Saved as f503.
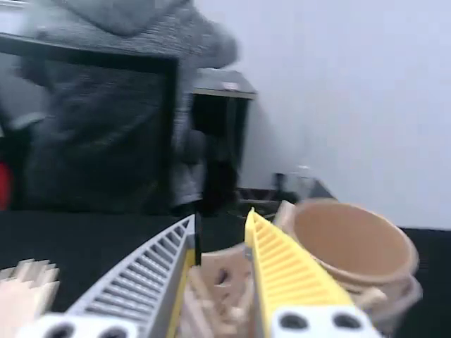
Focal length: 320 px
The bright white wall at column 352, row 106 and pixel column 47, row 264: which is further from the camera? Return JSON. {"answer": "bright white wall at column 352, row 106"}
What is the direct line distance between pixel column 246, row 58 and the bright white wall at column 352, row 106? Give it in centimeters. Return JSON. {"answer_cm": 65.9}
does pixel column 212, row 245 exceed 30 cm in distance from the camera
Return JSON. {"answer": true}
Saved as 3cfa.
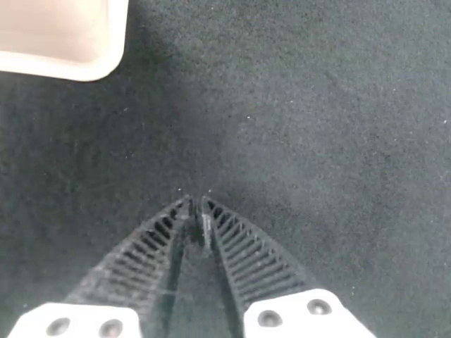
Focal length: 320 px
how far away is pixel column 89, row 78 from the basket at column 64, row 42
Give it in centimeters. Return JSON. {"answer_cm": 2.3}
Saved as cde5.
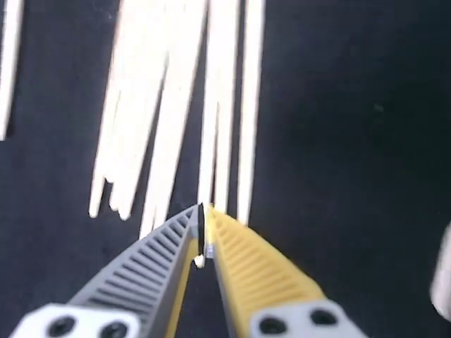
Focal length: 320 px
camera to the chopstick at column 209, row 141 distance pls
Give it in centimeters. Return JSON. {"answer_cm": 16.4}
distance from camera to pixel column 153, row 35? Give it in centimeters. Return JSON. {"answer_cm": 15.0}
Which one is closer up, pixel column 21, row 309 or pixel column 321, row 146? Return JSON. {"answer": "pixel column 321, row 146"}
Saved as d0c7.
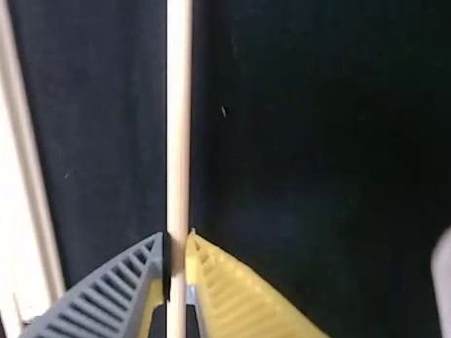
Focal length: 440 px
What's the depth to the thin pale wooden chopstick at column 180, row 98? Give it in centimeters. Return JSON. {"answer_cm": 11.7}
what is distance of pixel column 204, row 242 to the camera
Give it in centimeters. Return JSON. {"answer_cm": 12.2}
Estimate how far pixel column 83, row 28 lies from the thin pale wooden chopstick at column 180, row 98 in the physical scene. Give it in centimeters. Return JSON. {"answer_cm": 3.2}
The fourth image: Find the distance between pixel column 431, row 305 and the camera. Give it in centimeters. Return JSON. {"answer_cm": 15.5}
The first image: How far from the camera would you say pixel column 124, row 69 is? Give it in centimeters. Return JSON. {"answer_cm": 68.0}
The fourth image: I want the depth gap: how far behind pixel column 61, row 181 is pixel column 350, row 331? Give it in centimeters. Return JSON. {"answer_cm": 2.5}
